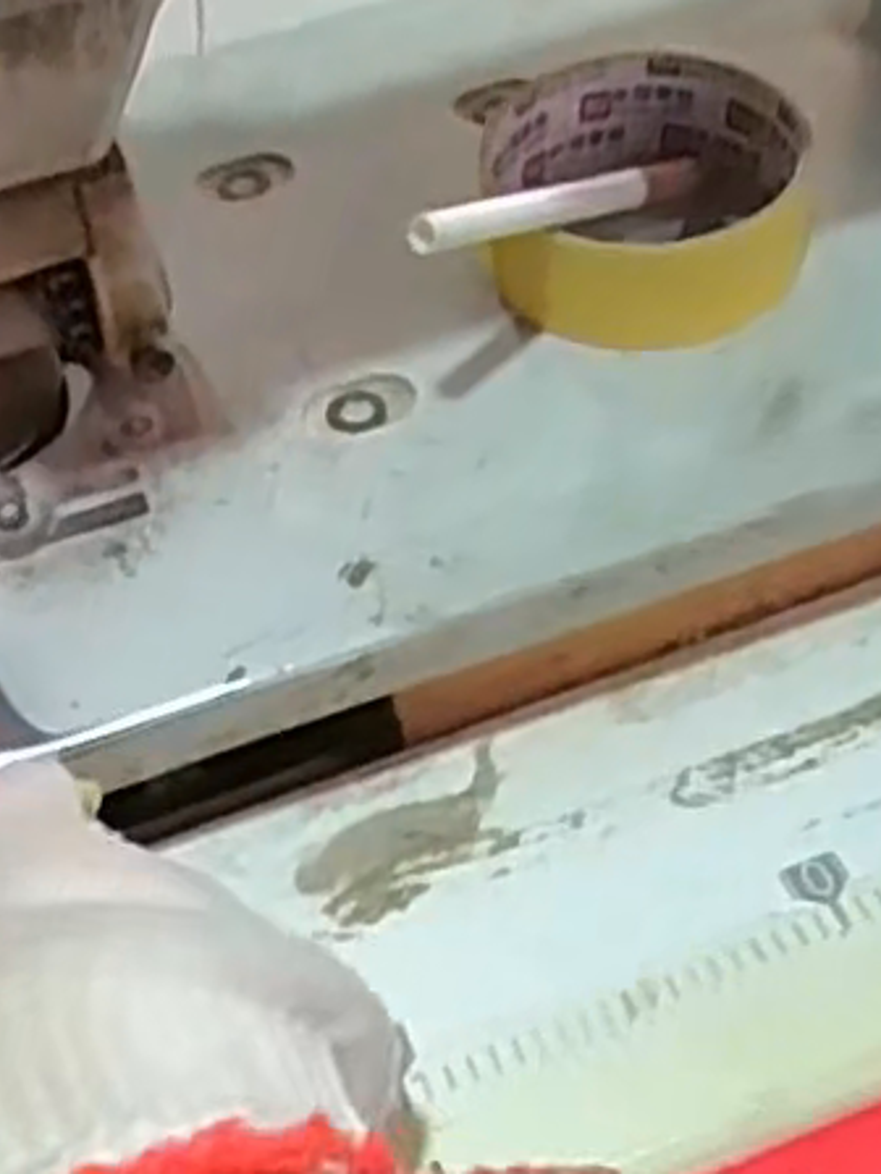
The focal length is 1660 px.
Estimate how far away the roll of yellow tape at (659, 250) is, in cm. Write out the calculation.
Edges: (481, 192), (808, 192)
Physical size across the view ≈ 8.1 cm
Apparent size = 808 - 481 = 327 px
Distance from the camera = focal length * physical size / apparent size = 1660 * 8.1 / 327 = 41.1 cm
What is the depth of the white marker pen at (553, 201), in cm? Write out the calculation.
Edges: (406, 237), (699, 176)
Physical size across the view ≈ 6.8 cm
Apparent size = sqrt((699 - 406)^2 + (237 - 176)^2) = 299 px
Distance from the camera = focal length * physical size / apparent size = 1660 * 6.8 / 299 = 37.8 cm
